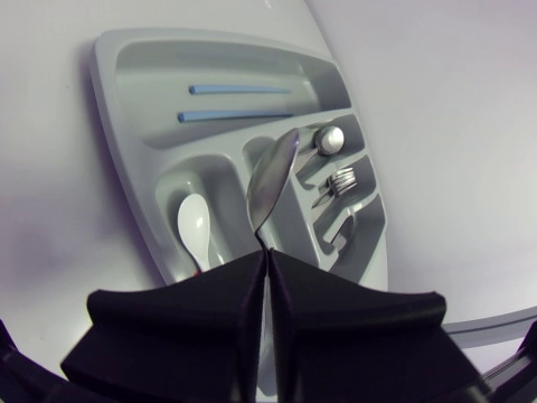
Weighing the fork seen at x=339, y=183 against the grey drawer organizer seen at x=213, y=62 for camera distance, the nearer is the grey drawer organizer.
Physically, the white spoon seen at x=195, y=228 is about 2 in in length.
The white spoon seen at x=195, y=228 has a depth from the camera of 7 in.
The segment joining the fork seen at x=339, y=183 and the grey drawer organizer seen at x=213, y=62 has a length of 10 in.
